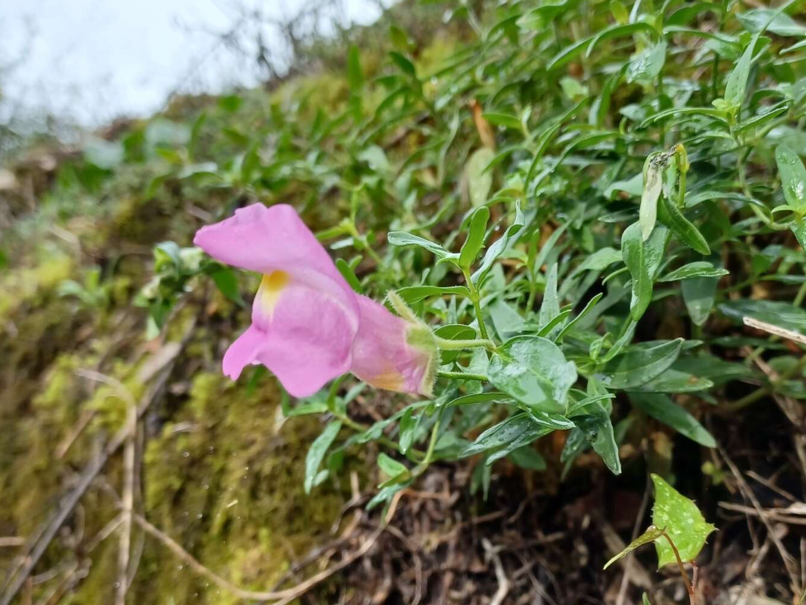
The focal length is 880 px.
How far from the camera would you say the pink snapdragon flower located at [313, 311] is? I'd estimate 13.2 cm.
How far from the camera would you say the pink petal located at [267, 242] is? I'd estimate 12.9 cm.
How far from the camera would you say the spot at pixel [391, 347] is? I'd estimate 13.7 cm.
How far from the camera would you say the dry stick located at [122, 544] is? I'd estimate 27.0 cm.
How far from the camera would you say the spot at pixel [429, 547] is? I'd estimate 22.5 cm.
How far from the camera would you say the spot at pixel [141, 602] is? I'd estimate 25.9 cm.
